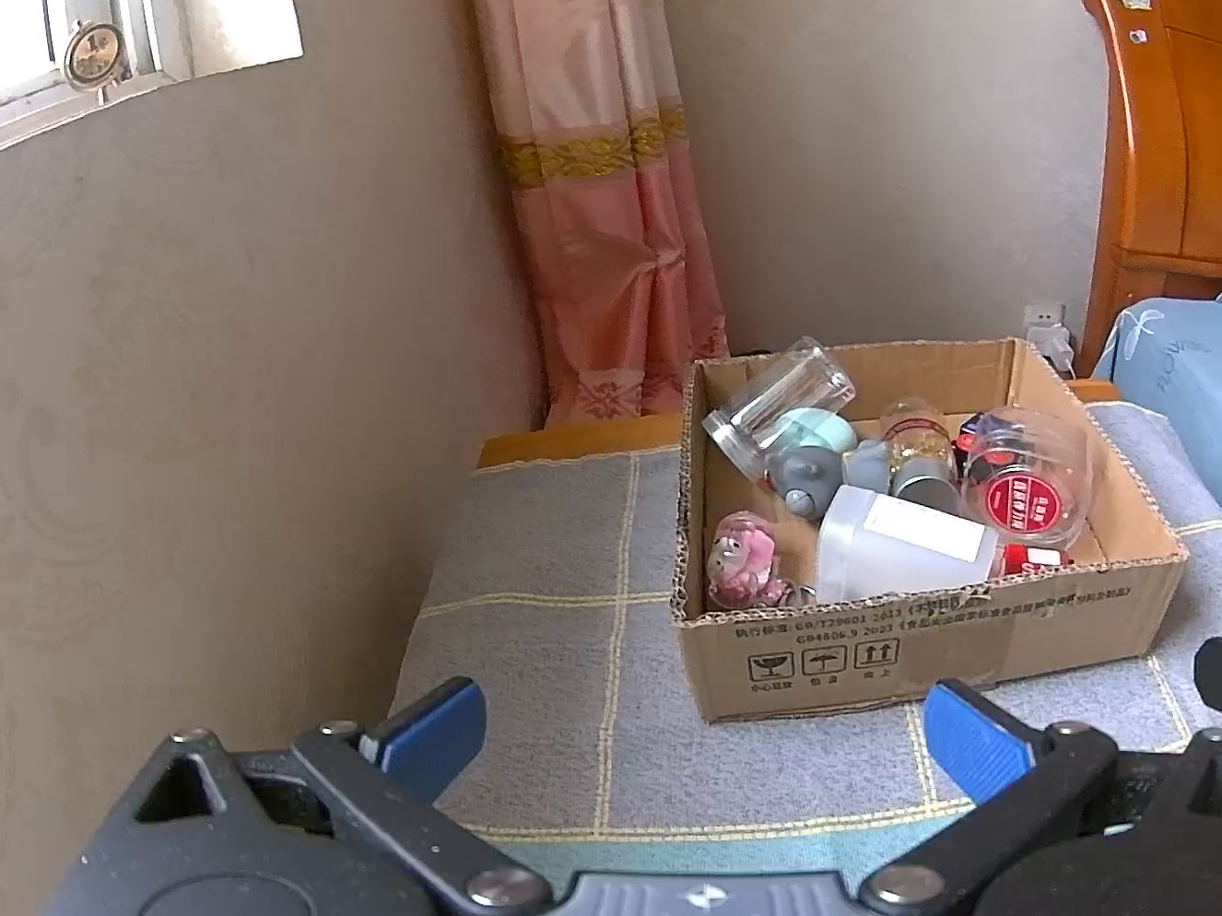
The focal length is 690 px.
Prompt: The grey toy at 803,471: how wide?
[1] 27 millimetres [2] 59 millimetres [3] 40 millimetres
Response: [3] 40 millimetres

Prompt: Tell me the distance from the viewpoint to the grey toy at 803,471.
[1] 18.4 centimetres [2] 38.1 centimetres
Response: [2] 38.1 centimetres

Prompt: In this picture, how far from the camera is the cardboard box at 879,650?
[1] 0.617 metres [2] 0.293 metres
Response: [2] 0.293 metres

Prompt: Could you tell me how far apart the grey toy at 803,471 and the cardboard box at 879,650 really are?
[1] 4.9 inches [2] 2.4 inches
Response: [1] 4.9 inches

